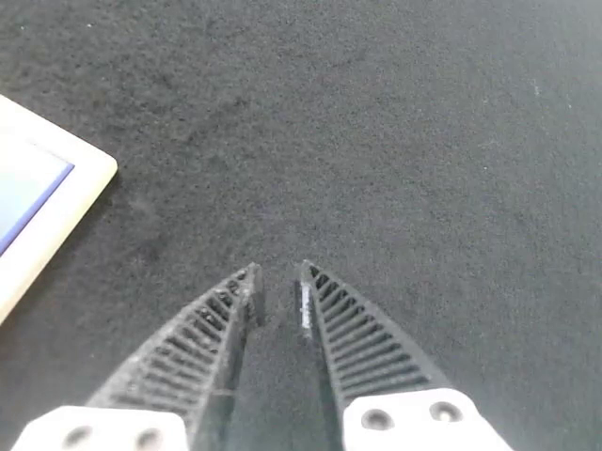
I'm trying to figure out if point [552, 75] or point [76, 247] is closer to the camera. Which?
point [76, 247]
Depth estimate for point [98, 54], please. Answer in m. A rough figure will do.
0.18
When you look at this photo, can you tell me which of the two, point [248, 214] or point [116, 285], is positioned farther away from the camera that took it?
point [248, 214]
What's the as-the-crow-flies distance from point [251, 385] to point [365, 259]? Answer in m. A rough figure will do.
0.07
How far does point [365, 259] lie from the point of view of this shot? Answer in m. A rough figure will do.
0.19
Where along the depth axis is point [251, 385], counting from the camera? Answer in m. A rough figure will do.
0.16
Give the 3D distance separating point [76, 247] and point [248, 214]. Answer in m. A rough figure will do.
0.07
